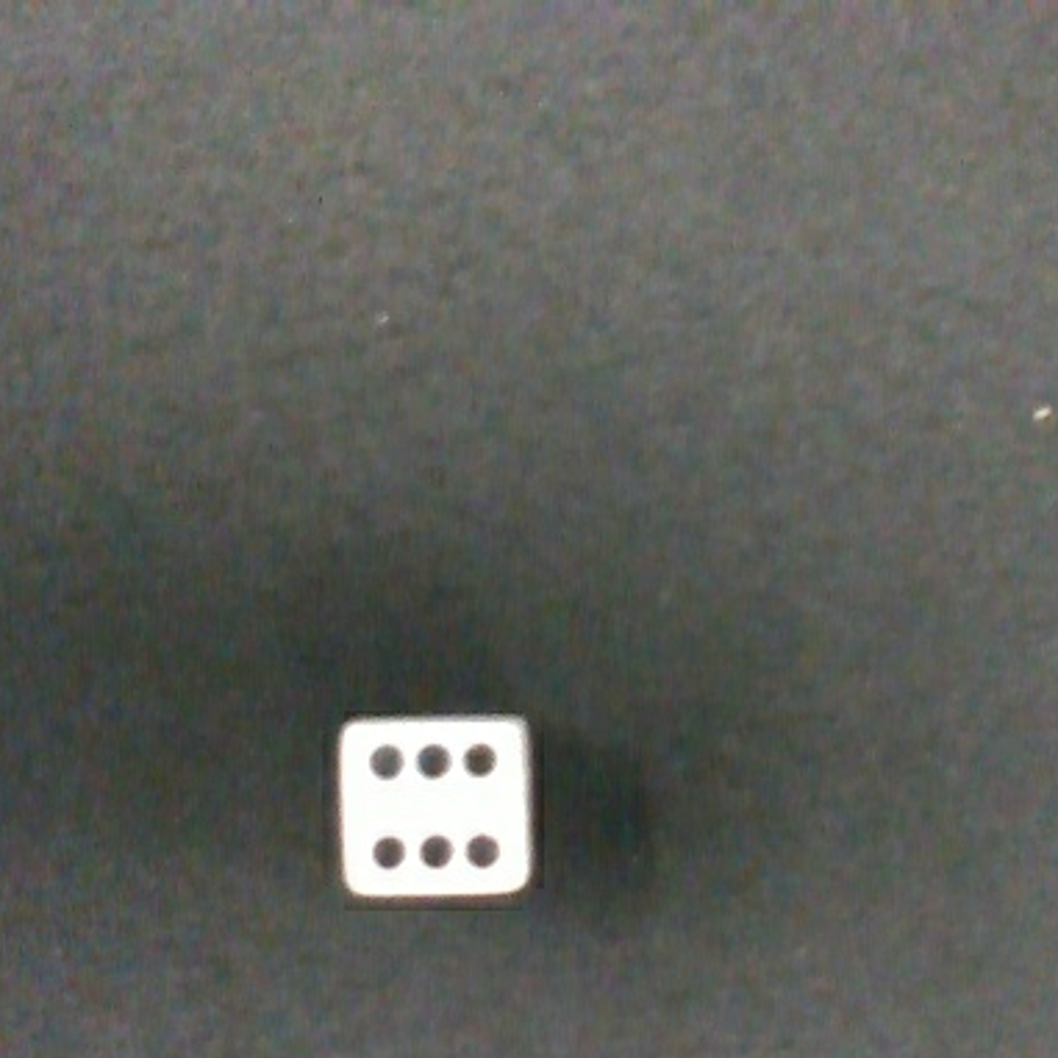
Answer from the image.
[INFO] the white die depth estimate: 152 mm.
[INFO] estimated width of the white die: 17 mm.
